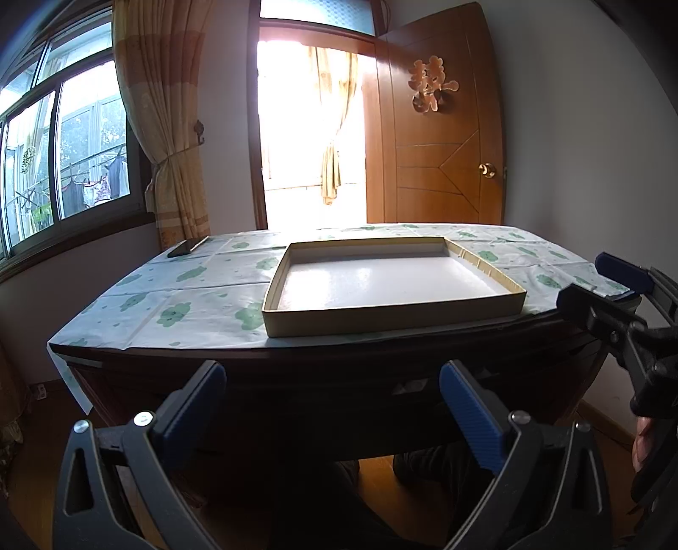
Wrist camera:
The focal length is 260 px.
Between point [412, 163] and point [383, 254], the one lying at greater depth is point [412, 163].
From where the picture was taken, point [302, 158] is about 264.6 centimetres away.
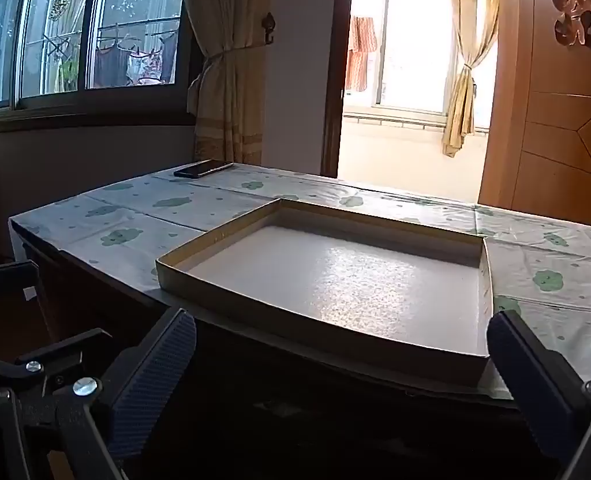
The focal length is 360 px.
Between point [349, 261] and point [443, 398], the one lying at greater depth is point [349, 261].
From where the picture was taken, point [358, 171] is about 279.6 centimetres away.
